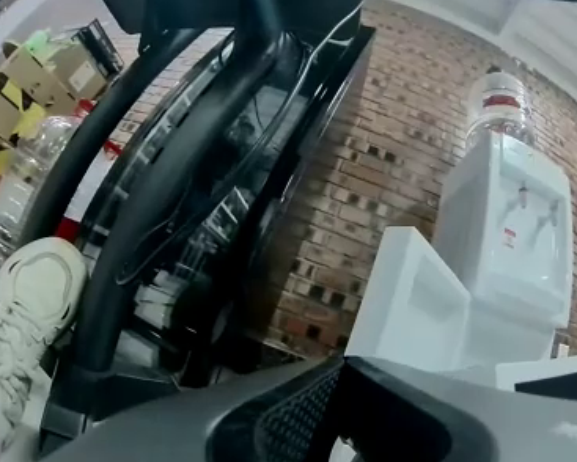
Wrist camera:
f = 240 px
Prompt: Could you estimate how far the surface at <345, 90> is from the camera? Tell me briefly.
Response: Estimated at 483 mm.

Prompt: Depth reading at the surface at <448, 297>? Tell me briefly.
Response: Somewhere near 306 mm.

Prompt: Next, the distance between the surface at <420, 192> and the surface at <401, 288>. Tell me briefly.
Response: 744 mm or so.

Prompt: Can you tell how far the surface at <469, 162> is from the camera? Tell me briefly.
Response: Depth: 519 mm.

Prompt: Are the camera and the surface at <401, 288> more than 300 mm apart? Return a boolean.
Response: false

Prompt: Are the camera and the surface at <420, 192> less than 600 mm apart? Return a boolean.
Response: false

